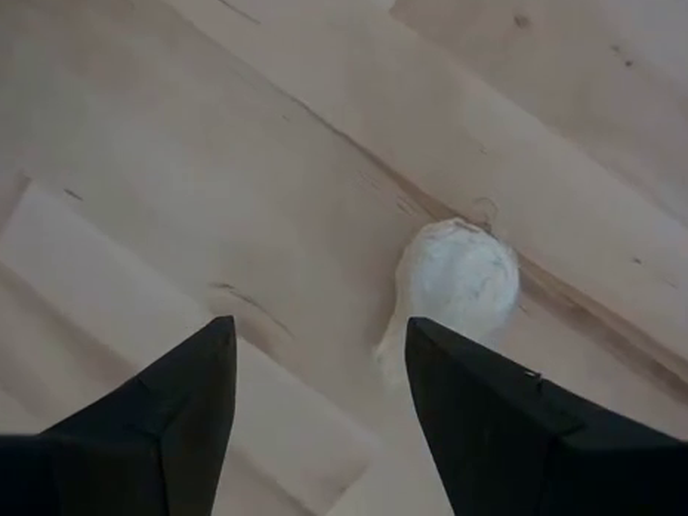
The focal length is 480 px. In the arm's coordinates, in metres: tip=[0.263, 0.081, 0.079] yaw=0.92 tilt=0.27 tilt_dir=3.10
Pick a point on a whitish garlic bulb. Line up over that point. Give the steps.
Whitish garlic bulb: at (459, 277)
Spot straight below the gripper: (341, 268)
Error right in the image ≈ 0.040 m
Error up in the image ≈ 0.003 m
Image right, in the arm's axes = (cos(yaw), sin(yaw)) = (cos(0.92), sin(0.92)) = (0.606, 0.796)
Image up, in the arm's axes = (-sin(yaw), cos(yaw)) = (-0.796, 0.606)
Move = error right × image right + error up × image up = 0.040 × (0.606, 0.796) + 0.003 × (-0.796, 0.606) = (0.022, 0.034) m
New position = tip + move = (0.263, 0.081) + (0.022, 0.034) = (0.285, 0.115) m
Distance to move = √(0.022² + 0.034²) = 0.040 m
Lined up before moving (within 0.02 m)? 0.040 ≥ 0.02, so no
